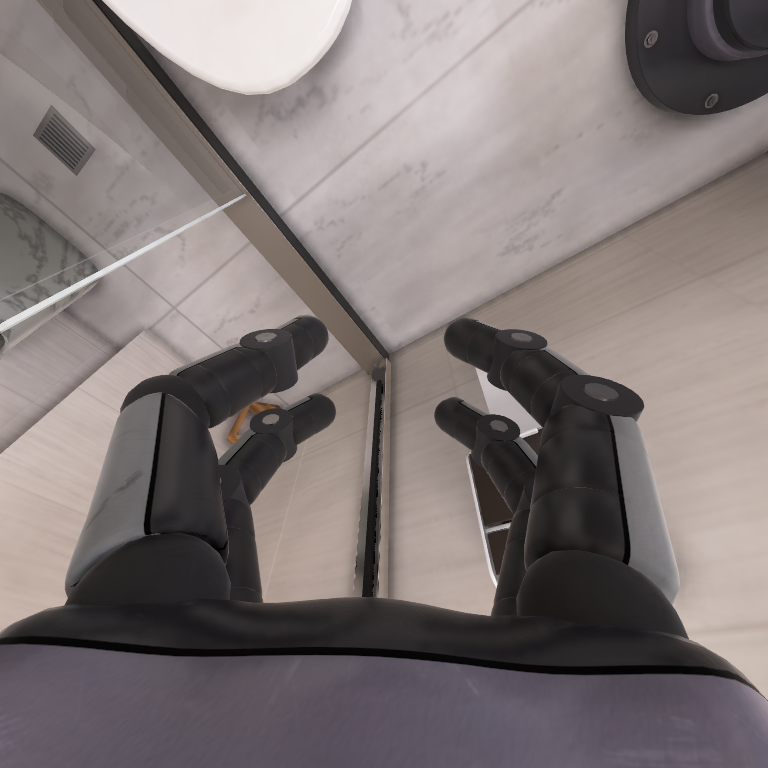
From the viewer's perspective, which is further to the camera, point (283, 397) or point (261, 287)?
point (283, 397)

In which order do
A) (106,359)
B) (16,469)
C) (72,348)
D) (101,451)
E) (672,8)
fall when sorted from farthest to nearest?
1. (106,359)
2. (72,348)
3. (101,451)
4. (16,469)
5. (672,8)

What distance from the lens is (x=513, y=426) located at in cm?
12.4

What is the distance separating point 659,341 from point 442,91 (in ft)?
2.513

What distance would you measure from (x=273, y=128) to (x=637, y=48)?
0.852 meters

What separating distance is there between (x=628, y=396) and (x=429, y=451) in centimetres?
77.0

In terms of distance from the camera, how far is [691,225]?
0.821 m

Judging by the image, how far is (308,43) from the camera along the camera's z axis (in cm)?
41.8

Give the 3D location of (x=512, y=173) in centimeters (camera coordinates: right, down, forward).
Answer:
(35.5, -58.1, 88.6)

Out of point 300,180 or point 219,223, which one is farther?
point 219,223

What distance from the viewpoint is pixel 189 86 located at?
78.8 centimetres

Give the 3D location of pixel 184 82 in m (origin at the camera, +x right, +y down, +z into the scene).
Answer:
(-0.487, -0.736, 0.784)

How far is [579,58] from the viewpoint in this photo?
2.428 ft

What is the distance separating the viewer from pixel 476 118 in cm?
81.3

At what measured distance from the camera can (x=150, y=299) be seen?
115.8 cm

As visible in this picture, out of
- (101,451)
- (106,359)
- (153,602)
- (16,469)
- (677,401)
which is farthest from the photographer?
(106,359)

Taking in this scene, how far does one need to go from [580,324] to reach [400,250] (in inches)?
22.26

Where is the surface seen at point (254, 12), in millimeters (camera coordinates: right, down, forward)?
(-162, -465, 402)

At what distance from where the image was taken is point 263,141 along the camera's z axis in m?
0.854

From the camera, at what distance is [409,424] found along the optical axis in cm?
93.7

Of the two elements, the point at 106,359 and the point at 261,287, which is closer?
the point at 261,287

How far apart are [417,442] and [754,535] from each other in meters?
0.599

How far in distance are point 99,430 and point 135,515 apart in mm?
1245
